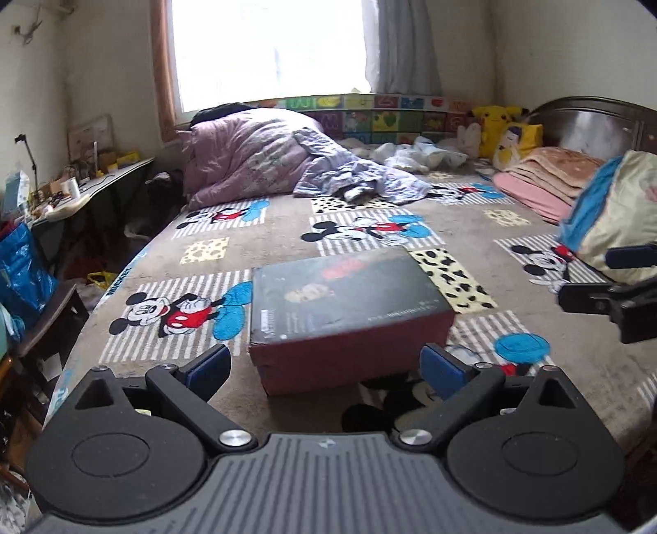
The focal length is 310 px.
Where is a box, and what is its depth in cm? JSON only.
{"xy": [341, 319], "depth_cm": 40.5}
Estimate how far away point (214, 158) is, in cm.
125.1
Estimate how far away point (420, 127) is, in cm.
174.3
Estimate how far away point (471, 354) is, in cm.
45.9
